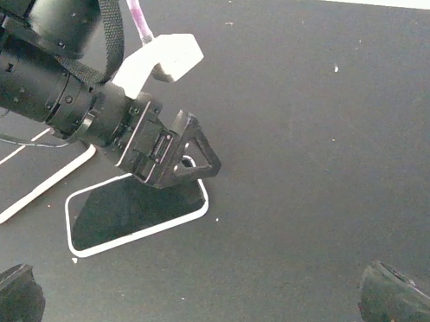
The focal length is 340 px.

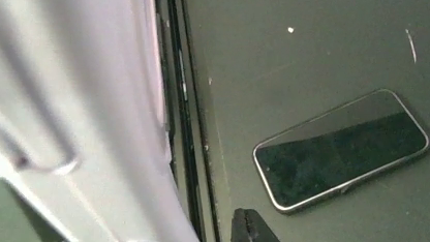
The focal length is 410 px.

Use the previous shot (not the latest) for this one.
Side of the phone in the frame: left.
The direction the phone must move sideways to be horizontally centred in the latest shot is left.
